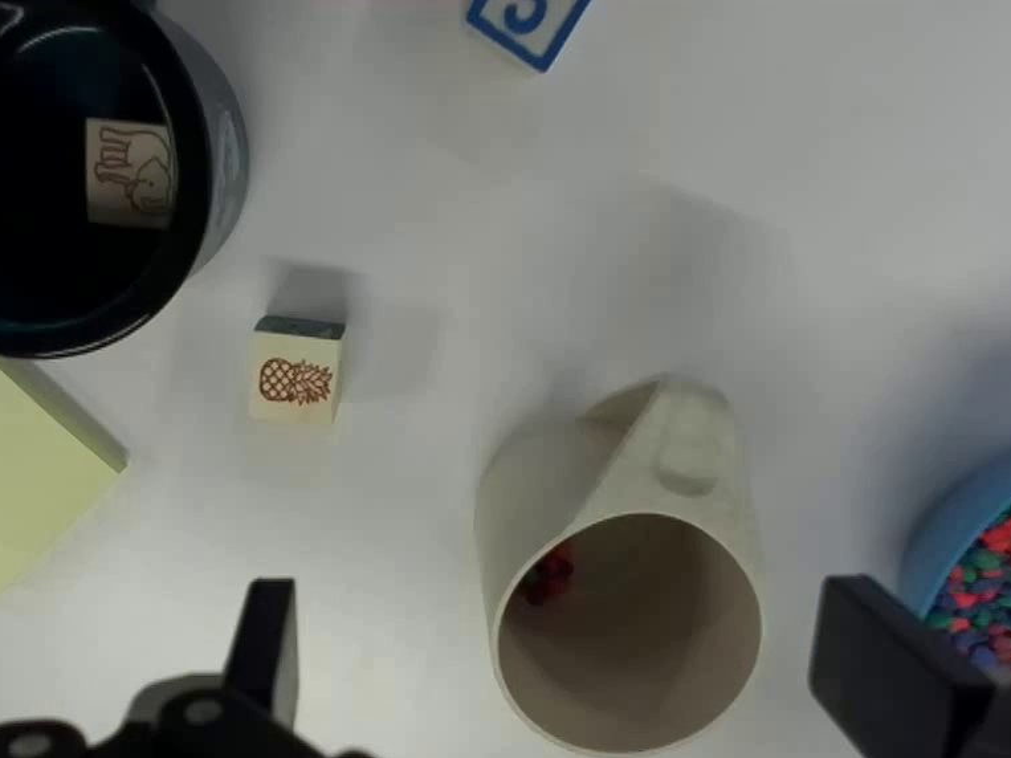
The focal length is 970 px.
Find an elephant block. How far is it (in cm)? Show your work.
Position in the image: (131, 172)
Endpoints: (131, 122), (131, 227)
Size in the image = 227 - 122 = 105 px
True size ≈ 3.2 cm
Distance = focal length · true size / size in the image = 970 · 3.2 / 105 = 29.6 cm
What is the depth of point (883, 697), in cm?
14.1
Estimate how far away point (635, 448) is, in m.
0.27
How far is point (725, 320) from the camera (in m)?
0.35
